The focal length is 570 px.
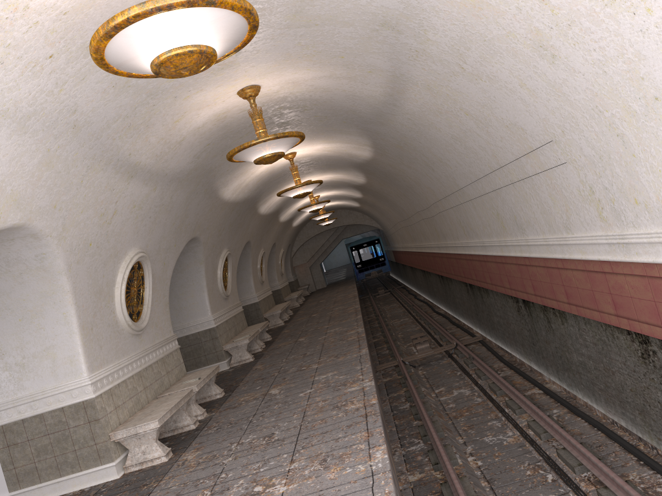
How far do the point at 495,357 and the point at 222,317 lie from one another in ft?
20.5

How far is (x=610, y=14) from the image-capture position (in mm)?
3341

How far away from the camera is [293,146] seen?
7.17m

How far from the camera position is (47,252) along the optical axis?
6.00 meters

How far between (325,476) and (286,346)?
865cm

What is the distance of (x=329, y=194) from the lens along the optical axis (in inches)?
872

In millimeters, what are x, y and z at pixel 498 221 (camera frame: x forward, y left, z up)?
(8443, -2470, 386)

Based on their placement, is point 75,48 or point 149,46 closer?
point 149,46

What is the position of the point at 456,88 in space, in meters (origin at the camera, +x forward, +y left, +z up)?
(5.99, -1.31, 1.67)

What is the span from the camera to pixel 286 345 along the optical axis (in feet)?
44.7

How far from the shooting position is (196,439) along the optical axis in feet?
24.0

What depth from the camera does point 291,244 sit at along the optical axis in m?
30.0

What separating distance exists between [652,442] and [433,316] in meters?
12.1

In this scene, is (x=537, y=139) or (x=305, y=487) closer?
(x=305, y=487)

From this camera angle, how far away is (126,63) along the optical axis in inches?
133

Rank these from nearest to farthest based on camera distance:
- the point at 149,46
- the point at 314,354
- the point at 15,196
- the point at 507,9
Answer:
the point at 149,46 < the point at 507,9 < the point at 15,196 < the point at 314,354

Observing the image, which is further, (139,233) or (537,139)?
(139,233)

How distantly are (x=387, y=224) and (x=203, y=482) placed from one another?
21.4 meters

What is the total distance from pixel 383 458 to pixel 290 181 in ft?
37.4

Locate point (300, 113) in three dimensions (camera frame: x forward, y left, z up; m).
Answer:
(8.85, 0.46, 2.07)

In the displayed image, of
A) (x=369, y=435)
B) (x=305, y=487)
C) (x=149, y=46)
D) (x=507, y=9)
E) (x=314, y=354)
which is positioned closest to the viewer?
(x=149, y=46)

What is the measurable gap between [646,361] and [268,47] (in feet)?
15.7

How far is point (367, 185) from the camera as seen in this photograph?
1773 cm
